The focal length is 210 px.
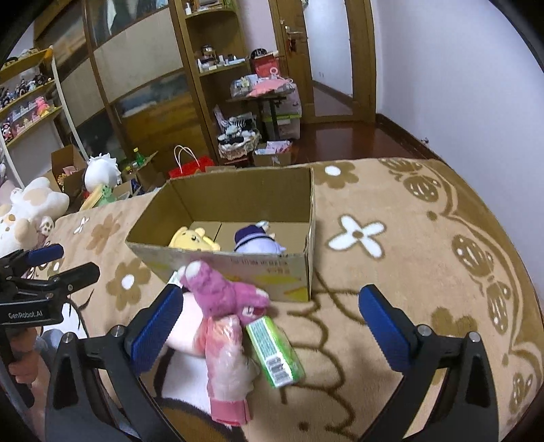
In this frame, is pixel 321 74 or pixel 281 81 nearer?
pixel 281 81

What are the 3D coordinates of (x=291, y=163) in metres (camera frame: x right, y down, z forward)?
(0.125, -0.393, 1.277)

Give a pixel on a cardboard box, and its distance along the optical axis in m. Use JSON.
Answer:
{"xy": [272, 272], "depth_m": 0.206}

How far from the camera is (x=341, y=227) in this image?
1.074 ft

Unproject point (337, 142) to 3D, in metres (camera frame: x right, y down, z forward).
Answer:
(0.539, -0.675, 1.549)

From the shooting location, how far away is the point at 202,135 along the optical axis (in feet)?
4.33

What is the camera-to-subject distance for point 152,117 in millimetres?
1196

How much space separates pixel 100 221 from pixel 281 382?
65.2 centimetres

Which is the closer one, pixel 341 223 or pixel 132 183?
pixel 341 223

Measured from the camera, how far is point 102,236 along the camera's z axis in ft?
1.44

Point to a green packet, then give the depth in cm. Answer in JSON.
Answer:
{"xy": [275, 350], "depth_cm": 17.6}

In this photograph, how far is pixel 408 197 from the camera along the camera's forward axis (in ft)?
1.13

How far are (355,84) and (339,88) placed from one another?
0.19 m

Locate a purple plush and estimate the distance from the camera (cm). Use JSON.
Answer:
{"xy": [258, 241], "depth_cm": 28.0}

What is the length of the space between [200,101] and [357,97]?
145.8 centimetres

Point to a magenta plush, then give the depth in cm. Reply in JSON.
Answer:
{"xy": [221, 289], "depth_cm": 19.6}

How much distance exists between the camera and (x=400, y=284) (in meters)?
0.24

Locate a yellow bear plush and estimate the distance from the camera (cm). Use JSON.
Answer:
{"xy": [192, 238], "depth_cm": 30.4}

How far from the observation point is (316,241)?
1.054 feet

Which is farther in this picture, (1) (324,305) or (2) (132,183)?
(2) (132,183)

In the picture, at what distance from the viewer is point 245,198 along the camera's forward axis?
329mm

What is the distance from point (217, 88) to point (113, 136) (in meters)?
0.95
